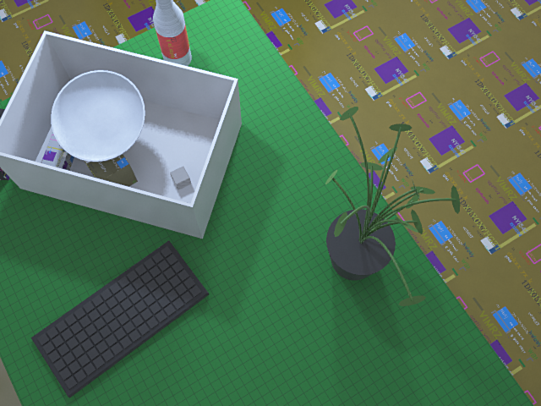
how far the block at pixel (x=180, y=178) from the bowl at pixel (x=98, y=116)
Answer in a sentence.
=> It's about 7.6 in.
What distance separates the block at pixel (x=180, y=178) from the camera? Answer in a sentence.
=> It's about 48.3 in away.
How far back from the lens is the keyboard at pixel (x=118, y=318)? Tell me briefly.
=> Around 45.1 in.
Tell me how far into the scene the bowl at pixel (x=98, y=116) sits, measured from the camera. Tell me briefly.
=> Depth: 47.3 in.
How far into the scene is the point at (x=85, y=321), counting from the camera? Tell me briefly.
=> Around 45.0 in.
